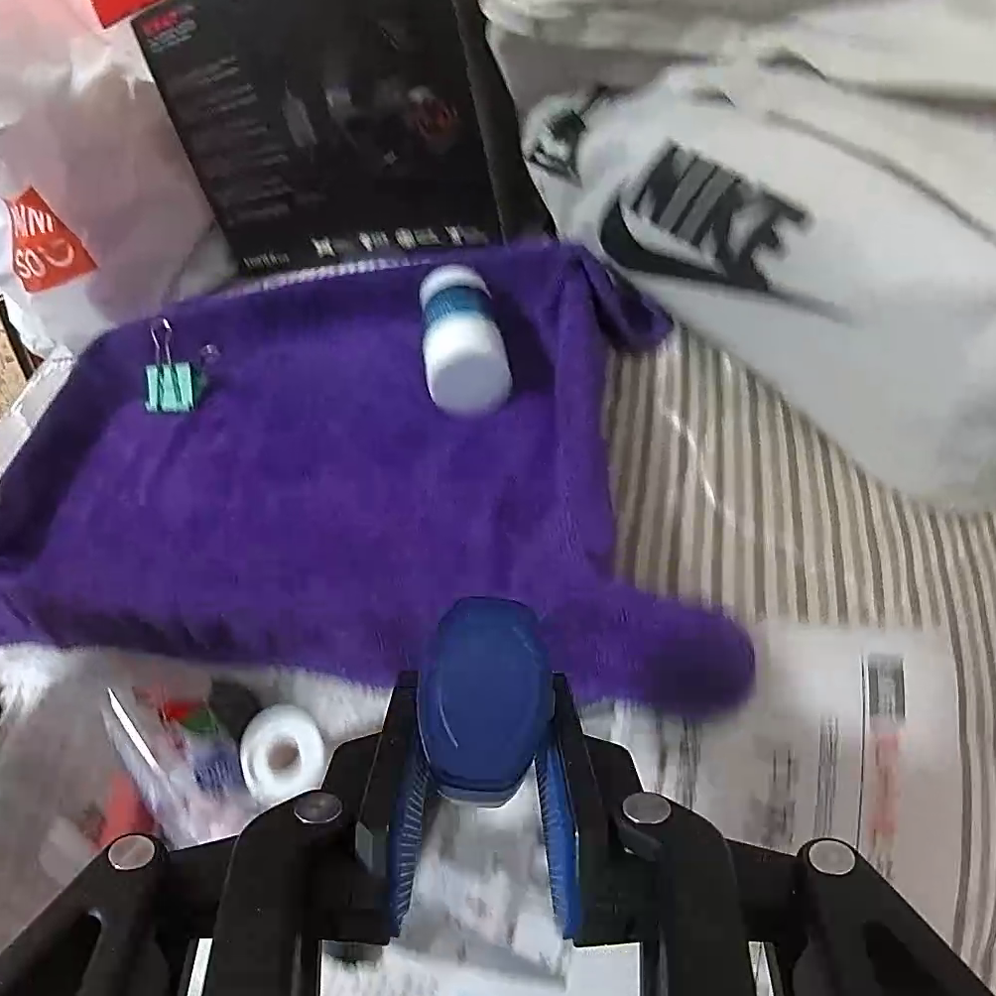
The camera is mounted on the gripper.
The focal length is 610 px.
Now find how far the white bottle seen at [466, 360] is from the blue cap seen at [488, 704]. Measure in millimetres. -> 180 millimetres
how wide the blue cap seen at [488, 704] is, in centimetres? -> 2.2 centimetres
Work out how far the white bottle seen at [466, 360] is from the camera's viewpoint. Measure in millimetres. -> 242 millimetres
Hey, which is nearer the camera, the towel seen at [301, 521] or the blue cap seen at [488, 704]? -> the blue cap
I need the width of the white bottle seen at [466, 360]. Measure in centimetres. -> 3.3 centimetres
